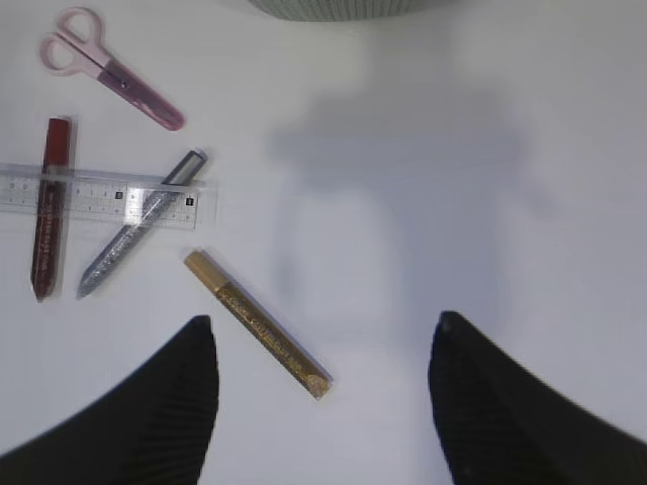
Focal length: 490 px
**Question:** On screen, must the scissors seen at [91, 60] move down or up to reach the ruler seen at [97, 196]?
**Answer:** down

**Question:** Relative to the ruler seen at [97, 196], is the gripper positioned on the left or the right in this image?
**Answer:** right

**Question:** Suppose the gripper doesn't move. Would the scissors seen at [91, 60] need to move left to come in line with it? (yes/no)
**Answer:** no

